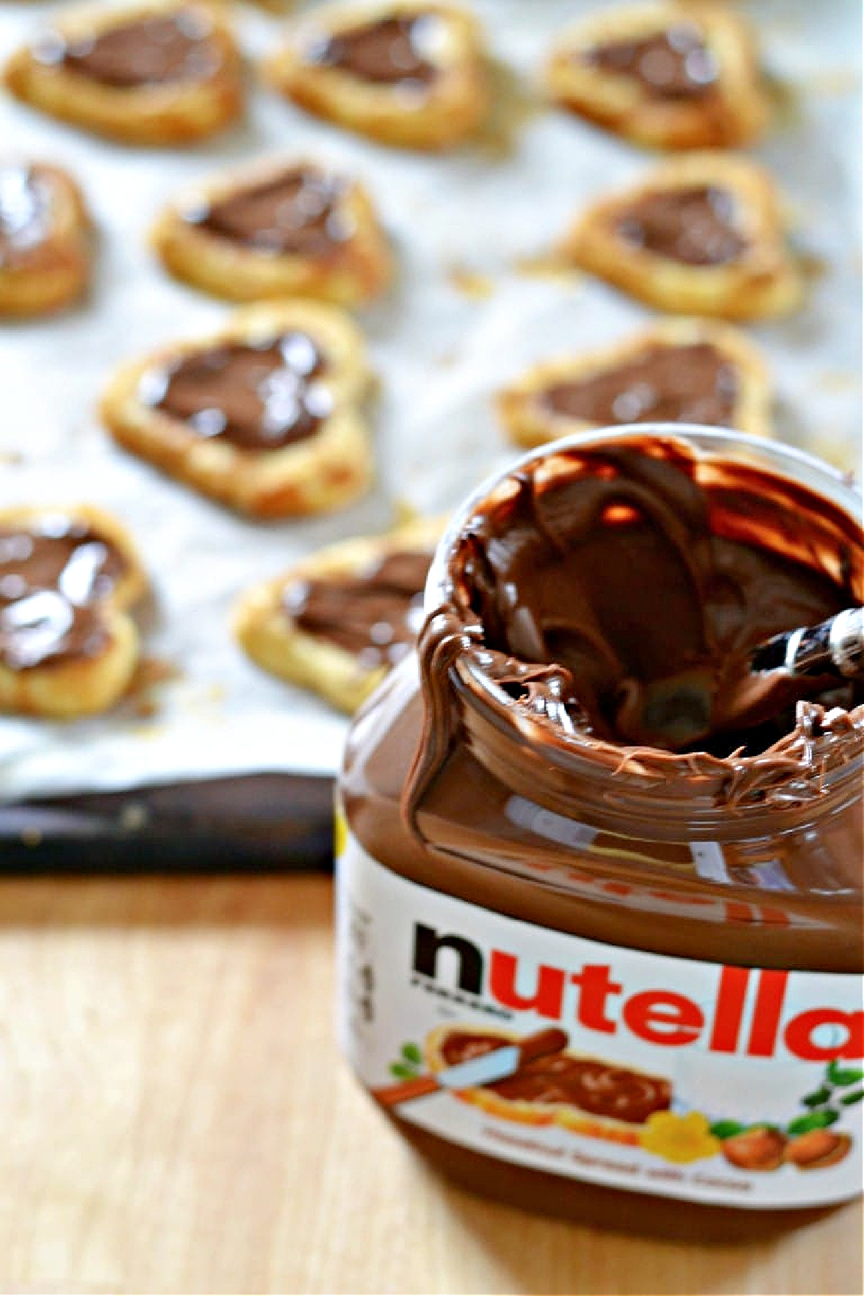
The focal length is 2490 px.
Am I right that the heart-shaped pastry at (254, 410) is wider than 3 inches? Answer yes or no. no
